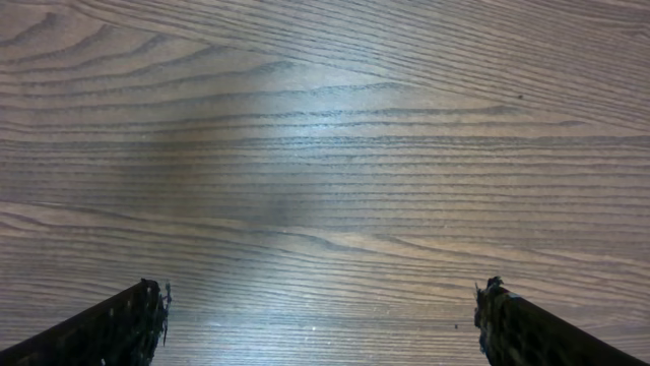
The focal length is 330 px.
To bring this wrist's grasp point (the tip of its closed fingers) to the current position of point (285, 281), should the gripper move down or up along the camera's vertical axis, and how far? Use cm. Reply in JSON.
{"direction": "down", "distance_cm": 4.3}

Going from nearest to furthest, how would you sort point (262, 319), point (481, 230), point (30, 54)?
point (30, 54)
point (262, 319)
point (481, 230)

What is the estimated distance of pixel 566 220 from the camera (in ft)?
0.995

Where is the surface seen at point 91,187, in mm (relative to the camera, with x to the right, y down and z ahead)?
(-159, 3, 221)

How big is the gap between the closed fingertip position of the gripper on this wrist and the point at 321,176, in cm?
16.0

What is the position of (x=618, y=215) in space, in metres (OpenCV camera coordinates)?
(0.281, 0.030, 0.314)

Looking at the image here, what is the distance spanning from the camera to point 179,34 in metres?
0.215

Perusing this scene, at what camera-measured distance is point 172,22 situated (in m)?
0.214

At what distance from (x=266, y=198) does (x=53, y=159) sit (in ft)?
0.461

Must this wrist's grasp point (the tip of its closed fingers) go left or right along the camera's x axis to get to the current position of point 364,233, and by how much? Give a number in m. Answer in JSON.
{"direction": "right", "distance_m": 0.031}

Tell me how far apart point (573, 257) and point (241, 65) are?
343 mm

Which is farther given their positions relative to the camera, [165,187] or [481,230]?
[481,230]

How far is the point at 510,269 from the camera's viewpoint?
300 mm

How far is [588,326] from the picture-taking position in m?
0.332

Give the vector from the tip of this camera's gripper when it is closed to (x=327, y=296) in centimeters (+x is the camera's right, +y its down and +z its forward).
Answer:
(0.1, 5.8, 17.3)

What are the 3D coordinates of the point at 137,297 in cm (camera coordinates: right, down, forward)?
(-4.8, 2.9, 8.4)

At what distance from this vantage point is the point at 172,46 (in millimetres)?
216

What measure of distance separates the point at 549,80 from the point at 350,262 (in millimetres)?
226

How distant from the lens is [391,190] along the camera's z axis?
0.865ft

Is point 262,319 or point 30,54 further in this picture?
point 262,319

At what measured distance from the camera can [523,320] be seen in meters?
0.078

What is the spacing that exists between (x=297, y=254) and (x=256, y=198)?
2.14 inches

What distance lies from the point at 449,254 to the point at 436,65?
157 mm

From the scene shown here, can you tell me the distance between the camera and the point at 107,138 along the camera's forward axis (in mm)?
217

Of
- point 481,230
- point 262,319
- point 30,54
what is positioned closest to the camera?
point 30,54

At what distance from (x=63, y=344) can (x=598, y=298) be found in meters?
0.427
